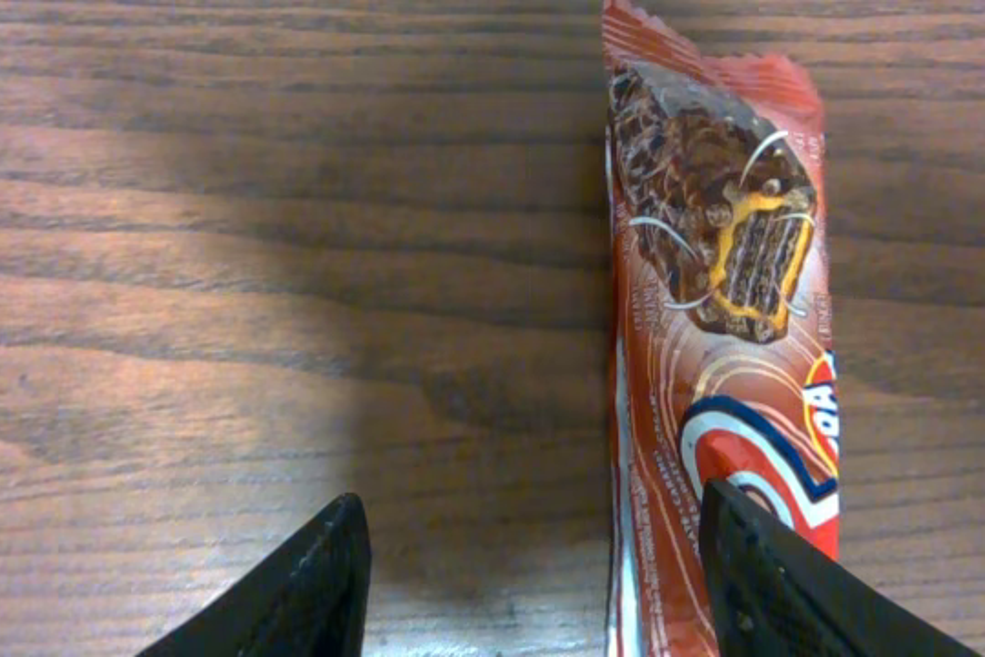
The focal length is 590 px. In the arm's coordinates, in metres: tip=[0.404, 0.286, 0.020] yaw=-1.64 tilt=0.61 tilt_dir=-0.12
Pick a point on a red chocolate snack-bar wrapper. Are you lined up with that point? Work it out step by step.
Red chocolate snack-bar wrapper: at (721, 371)
Spot straight below the gripper: (515, 520)
Error right in the image: about 0.034 m
Error up in the image: about 0.027 m
Image right, in the arm's axes = (cos(yaw), sin(yaw)) = (cos(-1.64), sin(-1.64)) = (-0.069, -0.998)
Image up, in the arm's axes = (-sin(yaw), cos(yaw)) = (0.998, -0.069)
Move = error right * image right + error up * image up = 0.034 * (-0.069, -0.998) + 0.027 * (0.998, -0.069) = (0.025, -0.036) m
New position = tip + move = (0.404, 0.286) + (0.025, -0.036) = (0.429, 0.250) m
Length of the move = sqrt(0.025^2 + (-0.036)^2) = 0.044 m
Lined up (within 0.02 m)? 0.044 >= 0.02, so no
